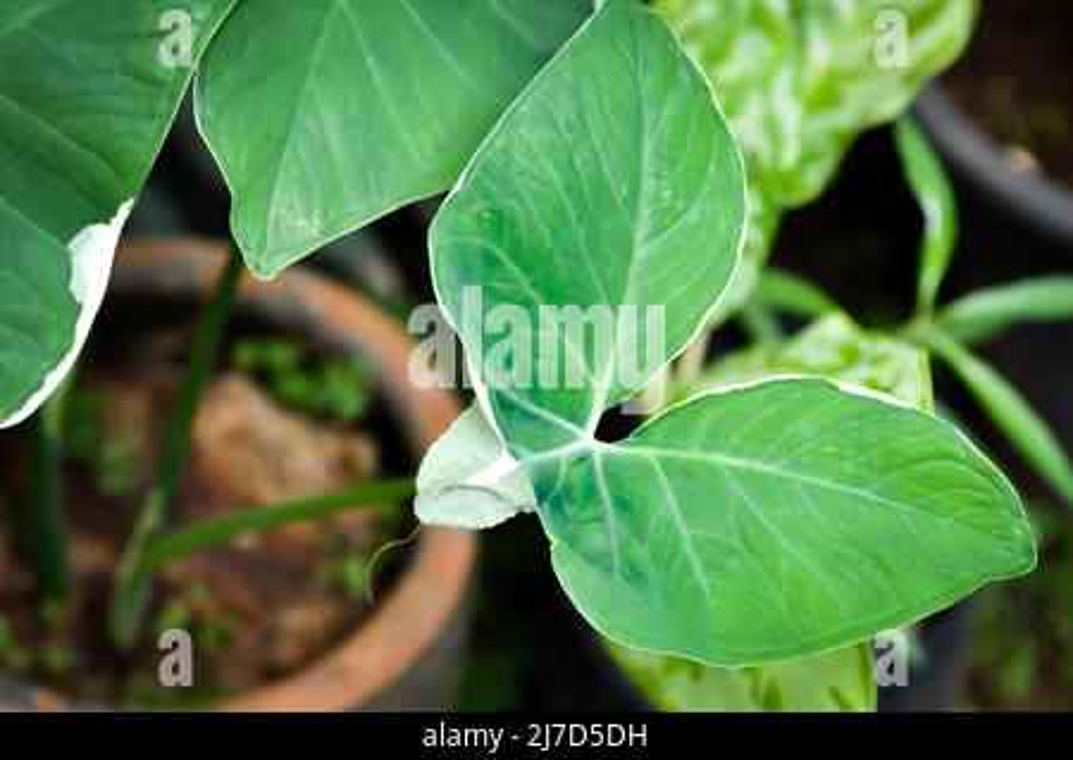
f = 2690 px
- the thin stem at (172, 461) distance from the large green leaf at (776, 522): 0.299 m
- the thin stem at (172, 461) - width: 0.008 m
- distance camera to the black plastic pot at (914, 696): 1.173 m
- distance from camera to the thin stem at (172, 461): 1.012 m
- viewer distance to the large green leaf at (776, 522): 0.798 m
